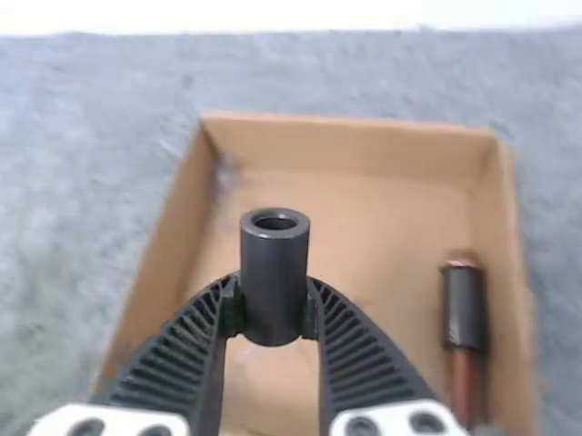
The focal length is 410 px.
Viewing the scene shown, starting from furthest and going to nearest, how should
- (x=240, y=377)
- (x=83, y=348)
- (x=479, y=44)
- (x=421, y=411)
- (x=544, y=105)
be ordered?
(x=479, y=44) → (x=544, y=105) → (x=83, y=348) → (x=240, y=377) → (x=421, y=411)

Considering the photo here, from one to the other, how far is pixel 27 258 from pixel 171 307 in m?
0.111

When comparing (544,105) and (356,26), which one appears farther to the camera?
(356,26)

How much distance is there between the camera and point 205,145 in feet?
0.771

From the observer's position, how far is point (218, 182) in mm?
248

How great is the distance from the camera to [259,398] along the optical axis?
187mm

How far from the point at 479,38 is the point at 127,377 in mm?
327

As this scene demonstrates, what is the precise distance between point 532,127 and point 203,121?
0.200 m

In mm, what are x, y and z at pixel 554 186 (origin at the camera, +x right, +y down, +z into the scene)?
(142, -18, 230)

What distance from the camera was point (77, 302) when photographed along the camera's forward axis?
0.230 meters

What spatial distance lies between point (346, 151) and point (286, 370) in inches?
4.65

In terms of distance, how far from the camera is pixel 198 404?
0.260 ft

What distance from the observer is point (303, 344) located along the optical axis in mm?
198

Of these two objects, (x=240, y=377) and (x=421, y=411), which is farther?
(x=240, y=377)

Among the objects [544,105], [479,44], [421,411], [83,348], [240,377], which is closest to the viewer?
[421,411]

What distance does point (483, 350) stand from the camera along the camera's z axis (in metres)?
0.178

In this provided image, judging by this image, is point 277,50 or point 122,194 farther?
point 277,50

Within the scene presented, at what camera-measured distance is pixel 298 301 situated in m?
0.112

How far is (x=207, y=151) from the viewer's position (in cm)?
23.8

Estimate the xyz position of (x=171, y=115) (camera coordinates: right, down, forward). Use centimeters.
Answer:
(-9.7, -7.7, 30.8)

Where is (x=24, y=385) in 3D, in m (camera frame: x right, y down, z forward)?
(-0.139, 0.084, 0.206)

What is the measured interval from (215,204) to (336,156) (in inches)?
3.09

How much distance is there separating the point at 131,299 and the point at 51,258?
103 millimetres
